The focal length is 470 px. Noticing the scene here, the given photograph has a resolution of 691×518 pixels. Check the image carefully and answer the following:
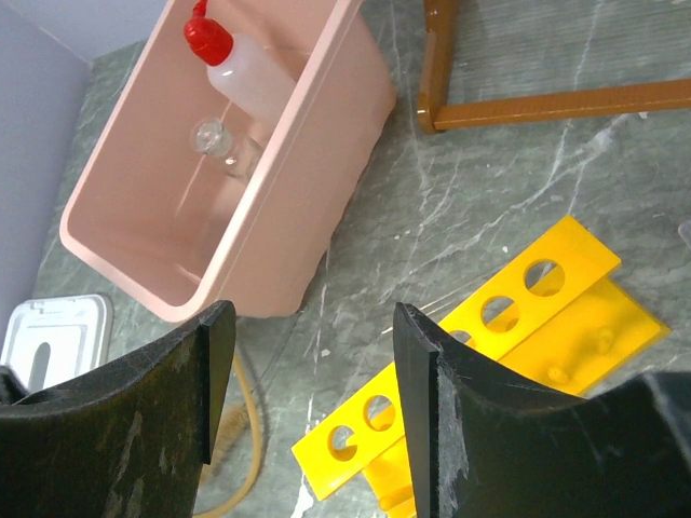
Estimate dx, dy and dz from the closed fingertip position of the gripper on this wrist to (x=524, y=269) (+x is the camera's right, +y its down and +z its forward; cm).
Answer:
(11.3, -1.2, 12.3)

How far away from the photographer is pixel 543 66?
395 mm

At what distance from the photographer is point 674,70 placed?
0.347m

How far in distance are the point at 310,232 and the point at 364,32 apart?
16.3 centimetres

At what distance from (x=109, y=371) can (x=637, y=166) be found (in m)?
0.372

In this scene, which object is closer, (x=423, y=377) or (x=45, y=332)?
(x=423, y=377)

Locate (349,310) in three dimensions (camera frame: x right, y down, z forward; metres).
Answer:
(0.003, 0.046, 0.423)

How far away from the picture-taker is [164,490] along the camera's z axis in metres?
0.087

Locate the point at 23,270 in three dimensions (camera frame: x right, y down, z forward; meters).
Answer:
(-0.488, 0.017, 0.688)

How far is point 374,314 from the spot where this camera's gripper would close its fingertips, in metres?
0.265

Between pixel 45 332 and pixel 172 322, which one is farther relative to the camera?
pixel 45 332

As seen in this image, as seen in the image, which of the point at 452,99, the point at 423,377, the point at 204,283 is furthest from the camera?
the point at 452,99

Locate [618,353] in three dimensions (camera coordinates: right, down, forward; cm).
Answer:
(17.6, 6.1, 30.7)

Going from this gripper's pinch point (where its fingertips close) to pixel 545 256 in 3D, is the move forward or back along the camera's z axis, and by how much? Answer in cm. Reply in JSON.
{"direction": "forward", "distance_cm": 12.0}

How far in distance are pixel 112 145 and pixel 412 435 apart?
42.0 centimetres

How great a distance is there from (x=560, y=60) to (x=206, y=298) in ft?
1.116

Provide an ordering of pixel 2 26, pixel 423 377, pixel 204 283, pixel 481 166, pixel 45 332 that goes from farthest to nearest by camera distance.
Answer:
pixel 2 26 > pixel 45 332 > pixel 481 166 > pixel 204 283 > pixel 423 377

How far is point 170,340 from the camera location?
10.7 cm

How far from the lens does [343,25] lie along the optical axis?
0.322 metres

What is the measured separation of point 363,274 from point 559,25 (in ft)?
0.886

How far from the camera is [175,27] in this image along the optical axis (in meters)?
0.431

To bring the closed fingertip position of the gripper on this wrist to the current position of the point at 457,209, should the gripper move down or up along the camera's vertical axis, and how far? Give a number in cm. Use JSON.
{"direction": "up", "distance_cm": 5.9}

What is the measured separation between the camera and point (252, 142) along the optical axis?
46.9 cm

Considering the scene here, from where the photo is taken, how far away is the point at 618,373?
31.5 centimetres

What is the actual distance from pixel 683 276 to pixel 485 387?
306 mm

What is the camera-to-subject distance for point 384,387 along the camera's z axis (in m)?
0.293
